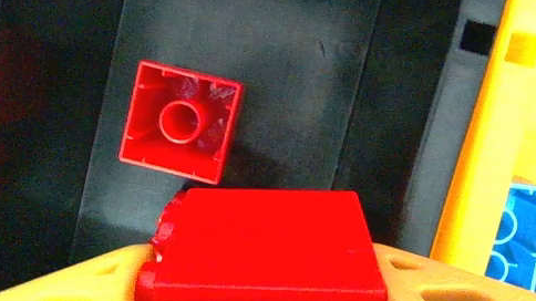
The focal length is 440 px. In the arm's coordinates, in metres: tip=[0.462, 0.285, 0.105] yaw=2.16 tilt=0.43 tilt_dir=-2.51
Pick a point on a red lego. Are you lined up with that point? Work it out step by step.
Red lego: at (264, 282)
Where the gripper would land: (254, 269)
Error right in the picture: about 0.002 m
Error up in the picture: about 0.008 m (as if seen from straight overhead; perspective puts the point's pixel below the landing spot)
Picture right, in the arm's axes = (cos(yaw), sin(yaw)) = (cos(2.16), sin(2.16)) = (-0.556, 0.831)
Picture up, in the arm's axes = (-sin(yaw), cos(yaw)) = (-0.831, -0.556)
Move = error right * picture right + error up * picture up = 0.002 * (-0.556, 0.831) + 0.008 * (-0.831, -0.556) = (-0.008, -0.003) m
Target = tip + move = (0.462, 0.285) + (-0.008, -0.003) = (0.454, 0.282) m
Length of the move = sqrt((-0.008)^2 + (-0.003)^2) = 0.009 m
Lined up (within 0.02 m)? 0.009 < 0.02, so yes
